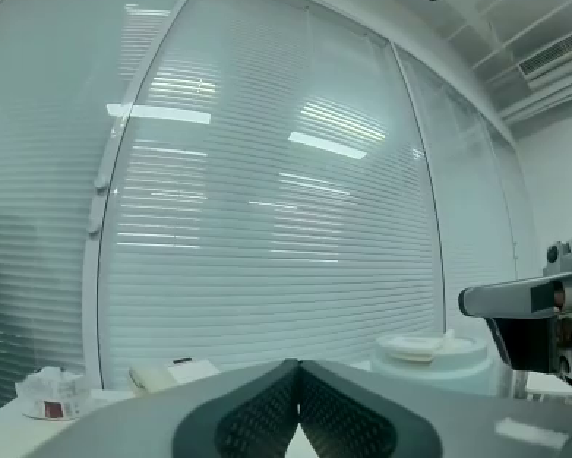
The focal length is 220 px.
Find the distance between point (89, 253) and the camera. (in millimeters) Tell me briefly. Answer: From the lens, point (89, 253) is about 375 millimeters away.
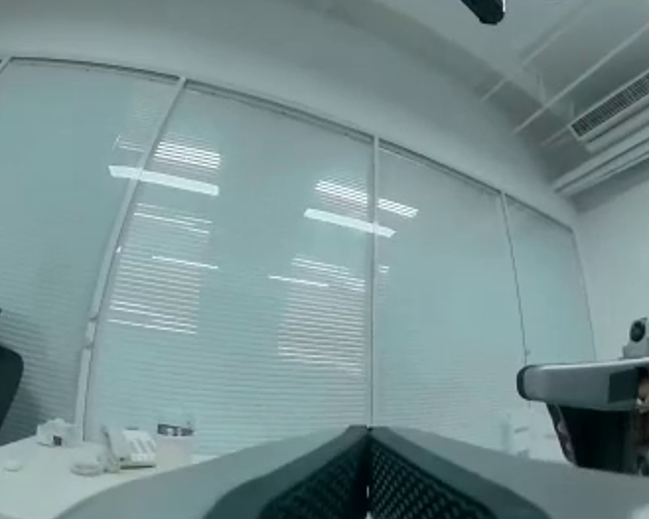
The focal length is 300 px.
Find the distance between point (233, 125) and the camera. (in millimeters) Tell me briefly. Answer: From the lens, point (233, 125) is about 1397 millimeters away.
